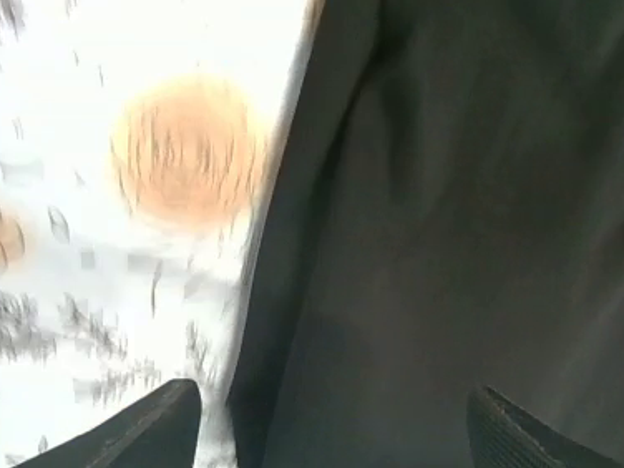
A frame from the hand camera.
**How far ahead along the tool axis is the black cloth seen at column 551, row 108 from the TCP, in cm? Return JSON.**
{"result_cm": 10.0}

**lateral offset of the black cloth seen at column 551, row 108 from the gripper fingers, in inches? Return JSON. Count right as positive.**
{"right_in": 2.7}

